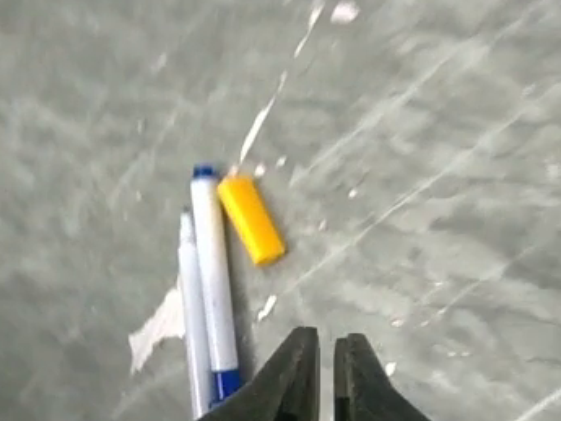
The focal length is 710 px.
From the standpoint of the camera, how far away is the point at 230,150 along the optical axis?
0.257 metres

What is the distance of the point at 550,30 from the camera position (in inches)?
8.17

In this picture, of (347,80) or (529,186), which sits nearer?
(529,186)

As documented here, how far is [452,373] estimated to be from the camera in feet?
0.704

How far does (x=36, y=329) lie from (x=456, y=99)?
0.190 meters

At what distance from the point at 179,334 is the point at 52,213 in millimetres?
76

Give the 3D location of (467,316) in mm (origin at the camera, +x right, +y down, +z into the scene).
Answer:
(58, 33, 214)

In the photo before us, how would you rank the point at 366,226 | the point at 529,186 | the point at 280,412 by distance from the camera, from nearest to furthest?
the point at 280,412, the point at 529,186, the point at 366,226

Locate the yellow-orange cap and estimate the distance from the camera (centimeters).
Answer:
(251,218), 24.3 centimeters

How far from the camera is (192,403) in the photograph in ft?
0.822

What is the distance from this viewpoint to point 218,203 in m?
0.253

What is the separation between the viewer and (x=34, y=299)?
0.969ft

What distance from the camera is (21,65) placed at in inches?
11.99

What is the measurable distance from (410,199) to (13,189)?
0.170 meters

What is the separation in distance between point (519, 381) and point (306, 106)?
0.374 feet

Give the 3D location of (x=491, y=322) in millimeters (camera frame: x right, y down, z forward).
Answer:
(65, 35, 210)

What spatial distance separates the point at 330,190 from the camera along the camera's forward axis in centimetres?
23.8

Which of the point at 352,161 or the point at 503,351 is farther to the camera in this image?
the point at 352,161
